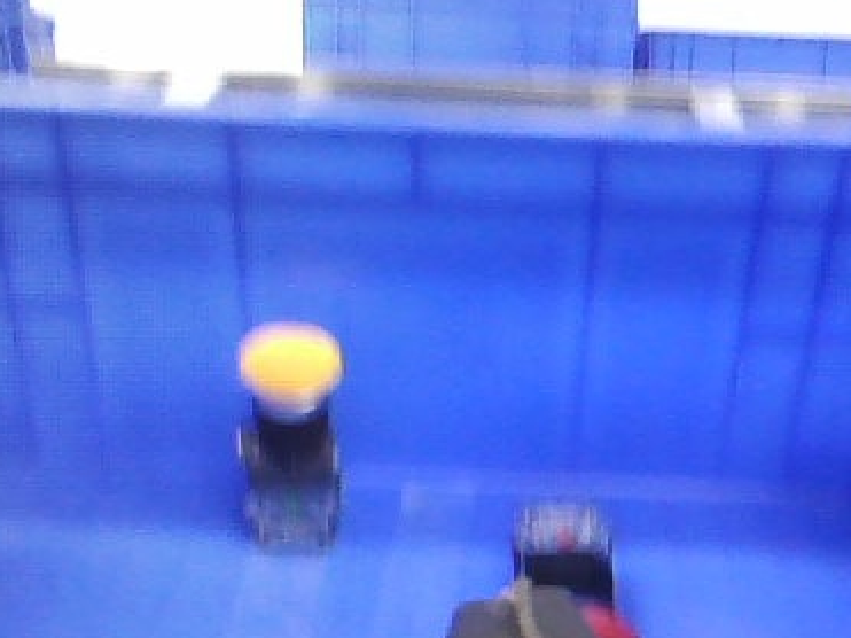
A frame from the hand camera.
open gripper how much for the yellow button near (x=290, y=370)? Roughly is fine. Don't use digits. Four centimetres
